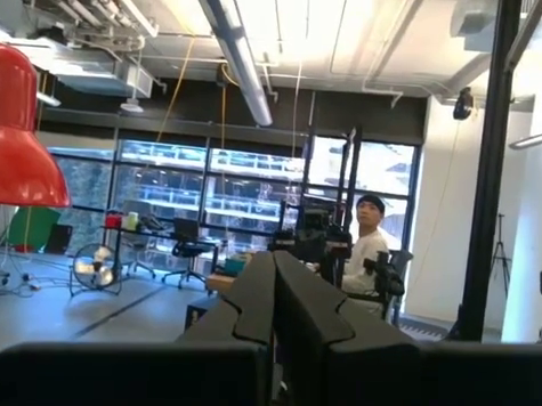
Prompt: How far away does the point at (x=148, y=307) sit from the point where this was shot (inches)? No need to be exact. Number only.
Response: 153

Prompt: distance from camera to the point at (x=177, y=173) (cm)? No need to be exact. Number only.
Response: 521

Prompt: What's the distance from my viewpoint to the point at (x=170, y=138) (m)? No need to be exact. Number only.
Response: 5.27

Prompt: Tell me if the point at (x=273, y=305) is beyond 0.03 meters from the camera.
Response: yes

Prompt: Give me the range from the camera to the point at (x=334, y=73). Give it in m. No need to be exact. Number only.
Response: 4.69

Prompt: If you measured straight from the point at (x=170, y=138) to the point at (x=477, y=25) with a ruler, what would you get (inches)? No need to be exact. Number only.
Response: 151

